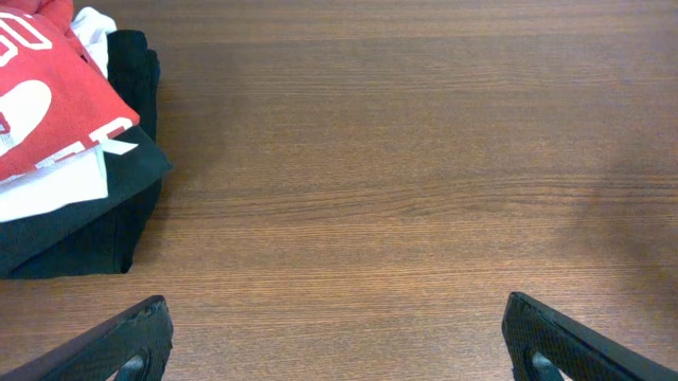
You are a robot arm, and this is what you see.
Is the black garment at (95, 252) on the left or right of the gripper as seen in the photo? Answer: left
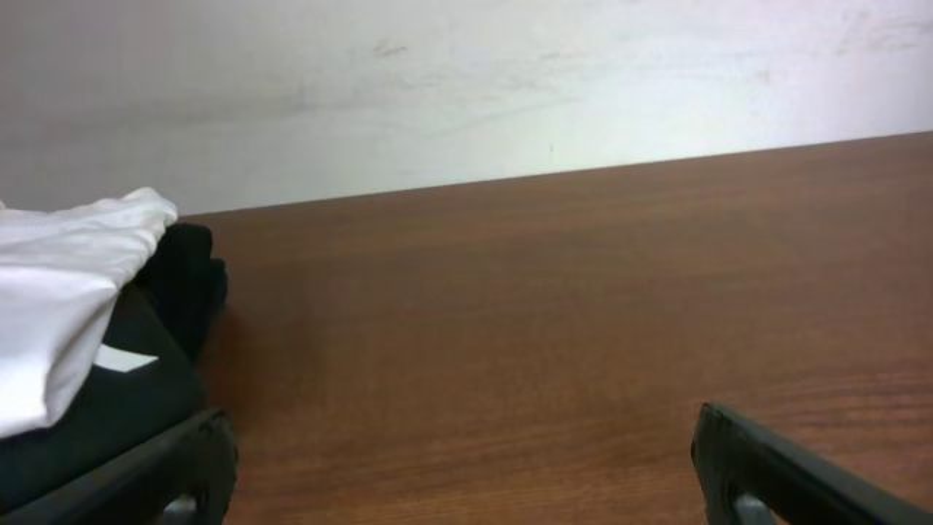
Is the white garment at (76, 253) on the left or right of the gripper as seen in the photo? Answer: left
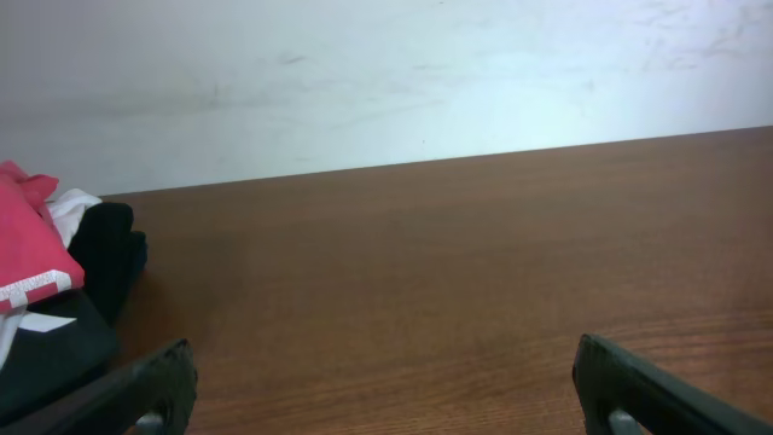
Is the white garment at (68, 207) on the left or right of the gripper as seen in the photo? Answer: left
